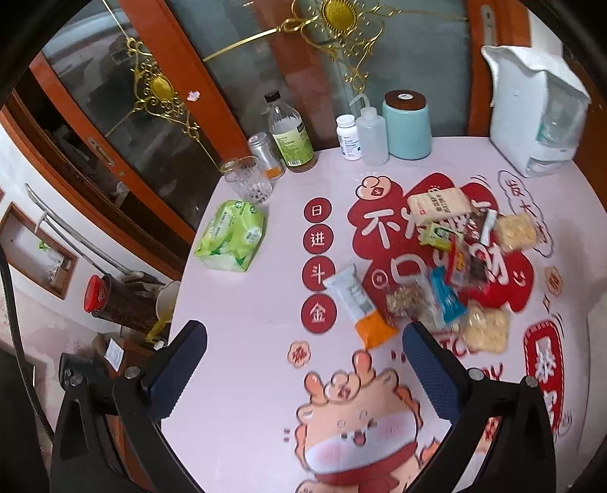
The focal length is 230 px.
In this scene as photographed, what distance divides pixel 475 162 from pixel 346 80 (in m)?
0.344

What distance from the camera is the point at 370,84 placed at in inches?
16.05

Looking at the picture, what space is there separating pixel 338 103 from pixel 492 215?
410 millimetres

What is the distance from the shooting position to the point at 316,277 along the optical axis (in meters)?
0.377

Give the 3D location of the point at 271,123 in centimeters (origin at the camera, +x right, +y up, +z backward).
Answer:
(-6.2, 27.4, -42.1)

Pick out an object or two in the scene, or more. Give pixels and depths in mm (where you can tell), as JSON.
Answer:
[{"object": "squeeze bottle", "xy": [374, 137], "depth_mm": 410}, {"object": "round pink table", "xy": [258, 379], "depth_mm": 319}, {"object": "beige pack", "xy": [440, 205], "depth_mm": 353}, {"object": "teal canister", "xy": [406, 125], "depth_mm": 373}, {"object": "green tissue pack", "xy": [231, 235], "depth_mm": 428}, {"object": "glass bottle", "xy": [290, 140]}]

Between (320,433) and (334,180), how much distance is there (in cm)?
46.2

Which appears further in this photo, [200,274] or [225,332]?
[200,274]

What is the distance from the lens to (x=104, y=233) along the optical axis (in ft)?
2.885

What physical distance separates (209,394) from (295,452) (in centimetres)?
17.4

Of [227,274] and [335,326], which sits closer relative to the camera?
[335,326]

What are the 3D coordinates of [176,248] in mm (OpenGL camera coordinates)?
(-704, 47, -1186)

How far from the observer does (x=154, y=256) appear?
3.482 feet

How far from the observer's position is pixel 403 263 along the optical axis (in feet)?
1.119

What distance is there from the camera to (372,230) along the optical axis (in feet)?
1.271

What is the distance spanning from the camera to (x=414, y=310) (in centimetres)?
28.1

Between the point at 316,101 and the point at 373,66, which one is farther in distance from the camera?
the point at 316,101

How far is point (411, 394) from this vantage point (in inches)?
9.70
